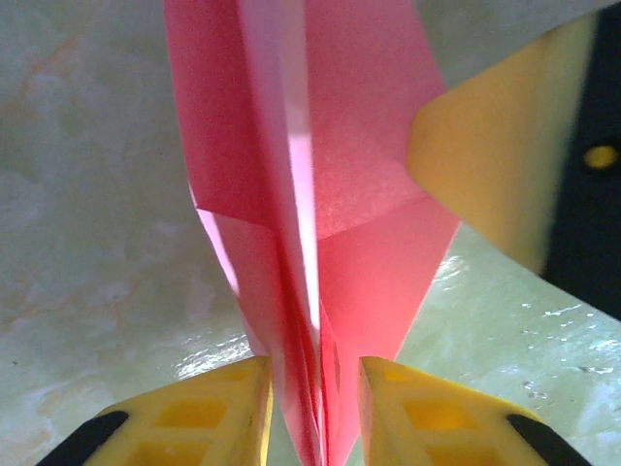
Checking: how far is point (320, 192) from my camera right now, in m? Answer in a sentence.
The range from the camera to point (320, 192) is 0.117 meters.

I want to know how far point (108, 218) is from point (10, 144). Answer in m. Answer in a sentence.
The segment joining point (108, 218) and point (10, 144) has a length of 0.030 meters.

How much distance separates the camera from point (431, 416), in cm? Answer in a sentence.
In camera coordinates, point (431, 416) has a depth of 7.2 centimeters.

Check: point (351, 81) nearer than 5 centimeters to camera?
Nope.

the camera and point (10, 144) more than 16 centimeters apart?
Nope.

